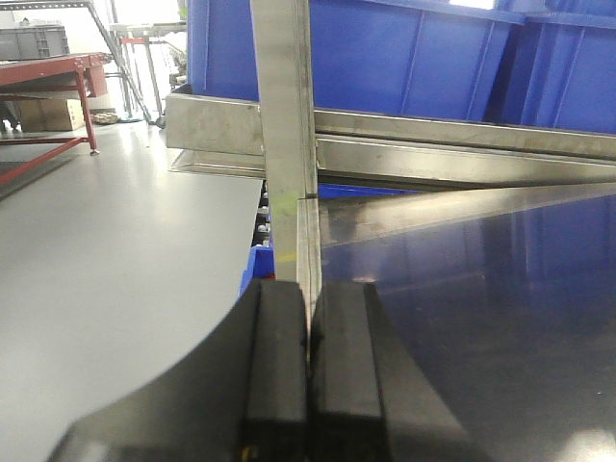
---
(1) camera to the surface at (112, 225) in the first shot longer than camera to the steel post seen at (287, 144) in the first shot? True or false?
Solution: True.
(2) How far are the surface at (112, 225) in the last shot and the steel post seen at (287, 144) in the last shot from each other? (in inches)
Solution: Estimated: 67.9 inches.
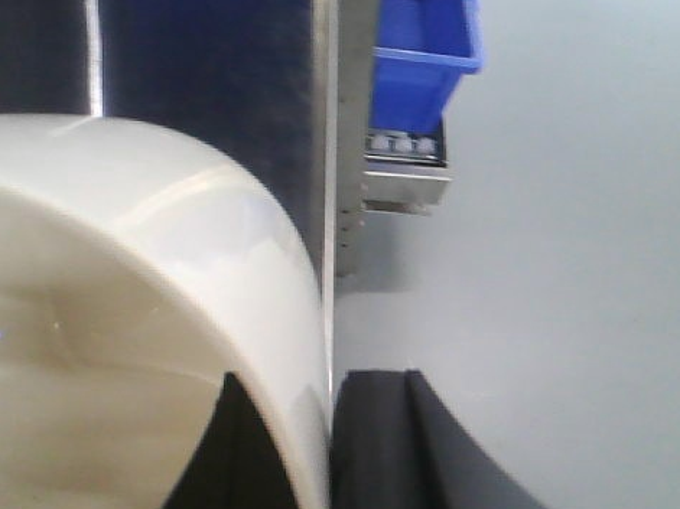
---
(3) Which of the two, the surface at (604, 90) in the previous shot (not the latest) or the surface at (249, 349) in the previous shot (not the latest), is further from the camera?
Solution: the surface at (604, 90) in the previous shot (not the latest)
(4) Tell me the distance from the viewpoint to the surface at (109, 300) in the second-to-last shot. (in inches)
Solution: The camera is 60.1 inches from the surface at (109, 300) in the second-to-last shot.
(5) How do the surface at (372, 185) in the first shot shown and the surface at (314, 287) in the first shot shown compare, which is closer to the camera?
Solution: I'd say the surface at (314, 287) in the first shot shown.
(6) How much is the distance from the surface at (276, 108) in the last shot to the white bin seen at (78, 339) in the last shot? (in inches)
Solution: The distance is about 9.6 inches.
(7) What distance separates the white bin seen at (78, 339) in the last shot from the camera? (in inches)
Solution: Estimated at 6.7 inches.
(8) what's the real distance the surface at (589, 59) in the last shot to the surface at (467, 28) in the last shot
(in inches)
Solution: About 23.9 inches apart.
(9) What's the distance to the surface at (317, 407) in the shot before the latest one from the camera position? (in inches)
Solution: Roughly 2.9 inches from the viewpoint.
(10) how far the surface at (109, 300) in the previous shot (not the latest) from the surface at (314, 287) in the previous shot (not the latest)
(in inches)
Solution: roughly 50.6 inches
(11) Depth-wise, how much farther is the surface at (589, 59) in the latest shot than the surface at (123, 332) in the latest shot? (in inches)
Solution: 54.1 inches behind.
